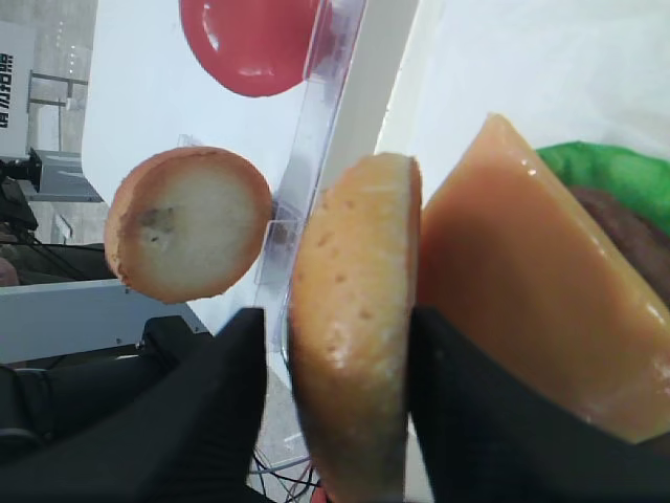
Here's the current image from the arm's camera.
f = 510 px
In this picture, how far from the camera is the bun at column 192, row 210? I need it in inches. The bun at column 192, row 210 sits about 10.9 inches away.
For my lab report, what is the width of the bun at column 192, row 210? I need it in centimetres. About 9.0 centimetres across.
